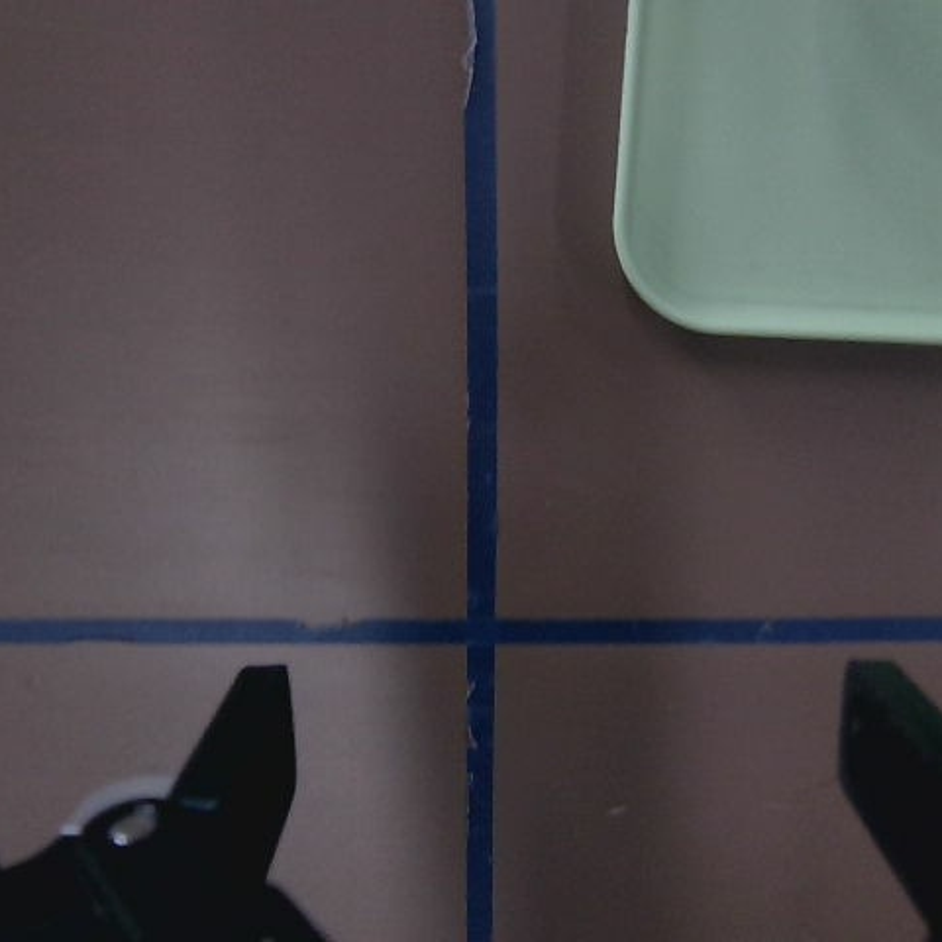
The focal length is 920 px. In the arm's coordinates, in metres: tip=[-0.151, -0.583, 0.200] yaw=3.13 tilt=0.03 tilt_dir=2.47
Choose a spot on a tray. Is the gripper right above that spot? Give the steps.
Tray: at (846, 167)
Spot straight below the gripper: (531, 484)
Error right in the picture ≈ 0.097 m
Error up in the picture ≈ 0.097 m
Picture right, in the arm's axes = (cos(yaw), sin(yaw)) = (cos(3.13), sin(3.13)) = (-1.000, 0.012)
Picture up, in the arm's axes = (-sin(yaw), cos(yaw)) = (-0.012, -1.000)
Move = error right × picture right + error up × picture up = 0.097 × (-1.000, 0.012) + 0.097 × (-0.012, -1.000) = (-0.098, -0.096) m
New position = tip + move = (-0.151, -0.583) + (-0.098, -0.096) = (-0.249, -0.679) m
Distance to move = √((-0.098)² + (-0.096)²) = 0.137 m
Lined up (within 0.02 m)? 0.137 ≥ 0.02, so no
